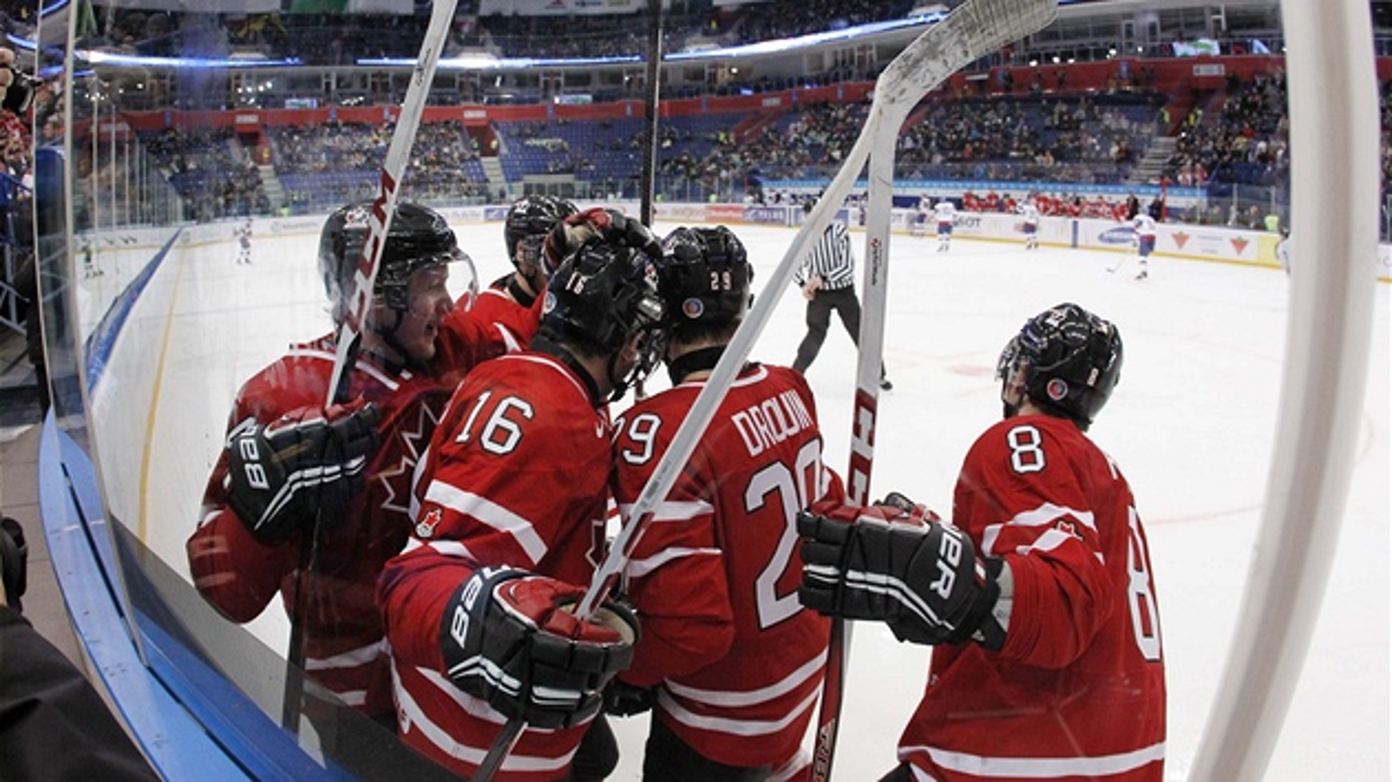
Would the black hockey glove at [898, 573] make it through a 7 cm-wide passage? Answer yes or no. No
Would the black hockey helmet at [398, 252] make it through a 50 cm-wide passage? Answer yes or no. Yes
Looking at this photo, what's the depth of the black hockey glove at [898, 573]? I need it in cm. 201.8
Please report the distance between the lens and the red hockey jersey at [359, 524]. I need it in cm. 255.1
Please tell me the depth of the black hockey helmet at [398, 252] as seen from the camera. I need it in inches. 101.7
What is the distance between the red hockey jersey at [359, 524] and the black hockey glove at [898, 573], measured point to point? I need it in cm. 103.7
